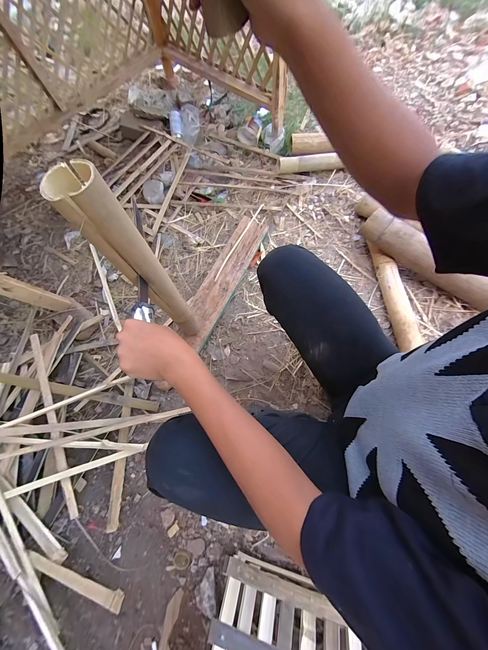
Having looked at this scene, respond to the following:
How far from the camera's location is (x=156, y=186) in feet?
3.188

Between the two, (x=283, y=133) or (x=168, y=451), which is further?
(x=283, y=133)

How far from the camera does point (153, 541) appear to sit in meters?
0.594

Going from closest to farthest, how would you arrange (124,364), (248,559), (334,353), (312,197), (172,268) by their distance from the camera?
(124,364), (334,353), (248,559), (172,268), (312,197)

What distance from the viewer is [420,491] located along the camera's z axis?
0.222 metres

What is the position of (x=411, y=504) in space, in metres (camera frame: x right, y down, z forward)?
(0.171, 0.184, 0.226)

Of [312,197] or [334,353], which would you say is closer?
[334,353]

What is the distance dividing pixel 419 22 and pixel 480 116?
2.473 ft

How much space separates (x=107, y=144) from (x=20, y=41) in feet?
1.152

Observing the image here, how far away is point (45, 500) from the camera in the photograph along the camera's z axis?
0.588 m

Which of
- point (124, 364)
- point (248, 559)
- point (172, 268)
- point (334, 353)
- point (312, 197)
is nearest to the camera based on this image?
point (124, 364)

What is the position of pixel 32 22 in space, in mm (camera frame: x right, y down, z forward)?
(-781, -1117, 814)

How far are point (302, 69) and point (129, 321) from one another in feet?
1.169

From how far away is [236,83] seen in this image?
919mm

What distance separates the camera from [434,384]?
24.5 cm

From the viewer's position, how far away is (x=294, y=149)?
96.4 cm

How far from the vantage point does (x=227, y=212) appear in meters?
0.939

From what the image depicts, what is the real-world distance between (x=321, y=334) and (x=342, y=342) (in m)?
0.040

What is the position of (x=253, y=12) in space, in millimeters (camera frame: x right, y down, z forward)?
(9, -275, 194)

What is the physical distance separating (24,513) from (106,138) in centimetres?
152.5

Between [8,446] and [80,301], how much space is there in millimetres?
481

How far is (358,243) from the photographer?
0.877 metres

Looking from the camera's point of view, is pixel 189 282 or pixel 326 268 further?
pixel 189 282
